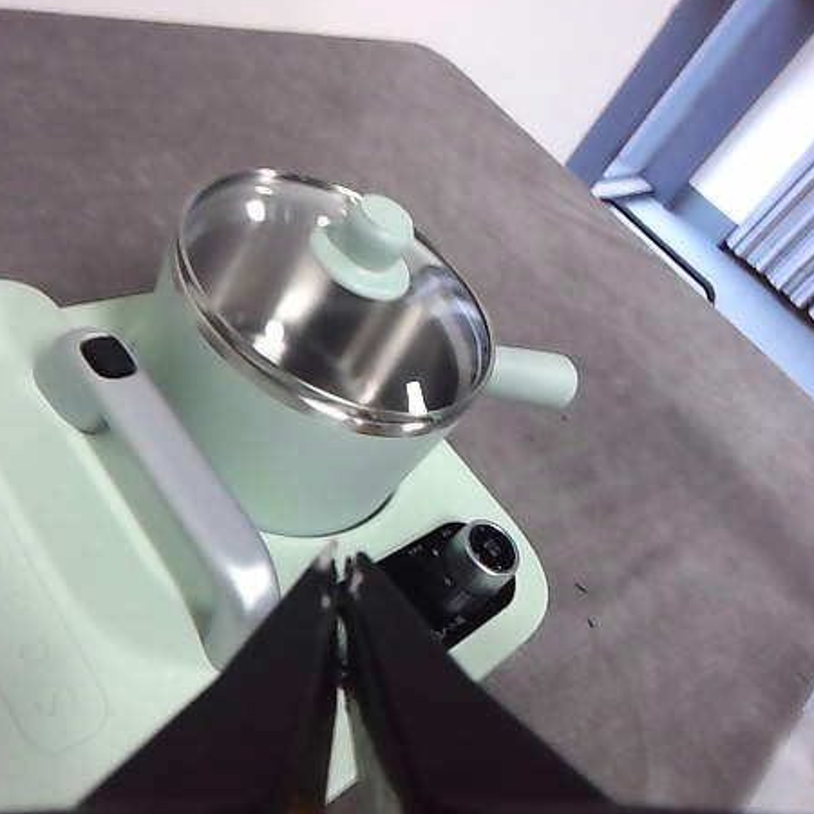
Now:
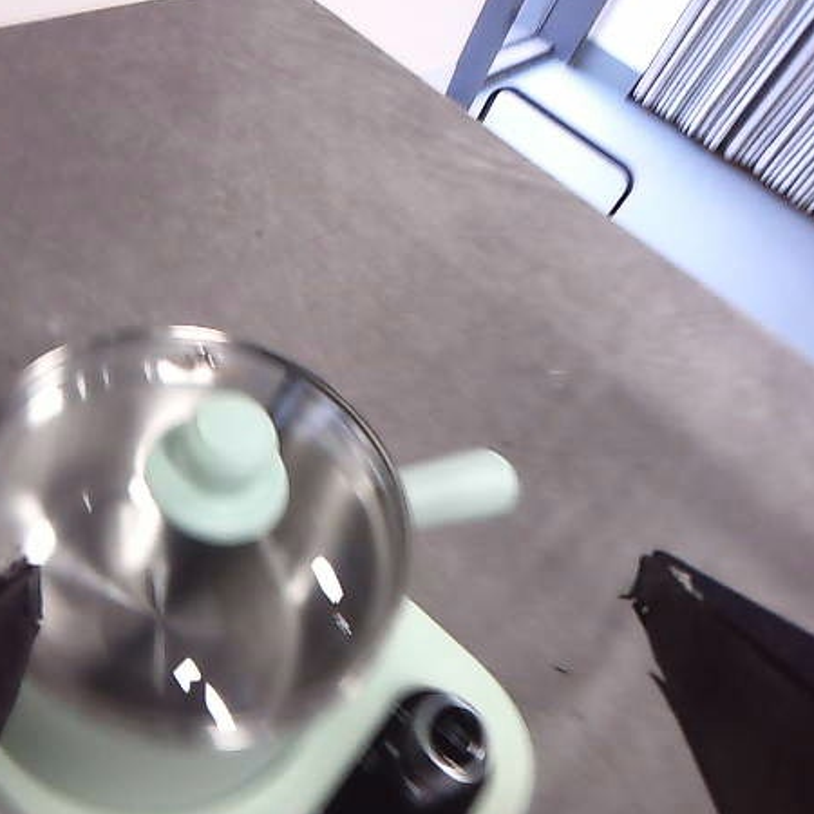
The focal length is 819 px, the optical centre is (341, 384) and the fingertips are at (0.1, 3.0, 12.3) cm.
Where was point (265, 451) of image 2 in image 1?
[404, 238]
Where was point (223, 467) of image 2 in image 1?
[373, 237]
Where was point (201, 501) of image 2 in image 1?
[349, 263]
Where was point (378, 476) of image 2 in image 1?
[472, 325]
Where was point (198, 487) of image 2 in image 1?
[348, 256]
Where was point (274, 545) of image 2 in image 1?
[385, 336]
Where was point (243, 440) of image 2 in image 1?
[392, 225]
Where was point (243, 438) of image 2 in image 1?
[392, 224]
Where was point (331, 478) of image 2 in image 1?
[436, 313]
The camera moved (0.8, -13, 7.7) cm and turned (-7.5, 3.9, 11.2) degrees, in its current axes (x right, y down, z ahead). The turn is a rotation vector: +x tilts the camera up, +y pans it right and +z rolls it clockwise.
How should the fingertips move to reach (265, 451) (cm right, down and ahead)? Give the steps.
In image 1: (404, 238)
Lens distortion: small
Without the rotation = (404, 238) rotated by (7.5, -3.9, -11.2) degrees = (308, 121)
Shift in y = 121 - 451 = -330 px
Pixels from centre = 121 - 384 = -263 px
Depth = (focal length · move down - pixels from centre · move ahead) / shift = (819 · (-13) - (-263) · 7.7) / (-330) = (-10647 - (-2025.1)) / (-330) = -8621.9 / (-330) = 26.1 cm
Right of the camera = (x - centre x) · depth / focal length = (265 - 341) · 26.1 / 819 = -2.4 cm
Down from the camera = (y - centre y) · depth / focal length = (451 - 384) · 26.1 / 819 = 2.1 cm
From the fingertips = (right, down, depth) - fingertips = (-2.4, 2.1, 26.1) - (0.1, 3.0, 12.3) = (-2.5, -0.9, 13.8) cm
Is that point where the fingertips would close? no
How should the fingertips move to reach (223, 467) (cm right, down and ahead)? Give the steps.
In image 1: (373, 237)
Lens distortion: small
Without the rotation = (373, 237) rotated by (7.5, -3.9, -11.2) degrees = (277, 125)
Shift in y = 125 - 467 = -342 px
Pixels from centre = 125 - 384 = -259 px
Depth = (focal length · move down - pixels from centre · move ahead) / shift = (819 · (-13) - (-259) · 7.7) / (-342) = (-10647 - (-1994.3)) / (-342) = -8652.7 / (-342) = 25.3 cm
Right of the camera = (x - centre x) · depth / focal length = (223 - 341) · 25.3 / 819 = -3.6 cm
Down from the camera = (y - centre y) · depth / focal length = (467 - 384) · 25.3 / 819 = 2.6 cm
From the fingertips = (right, down, depth) - fingertips = (-3.6, 2.6, 25.3) - (0.1, 3.0, 12.3) = (-3.7, -0.4, 13.0) cm
Is that point where the fingertips would close? no
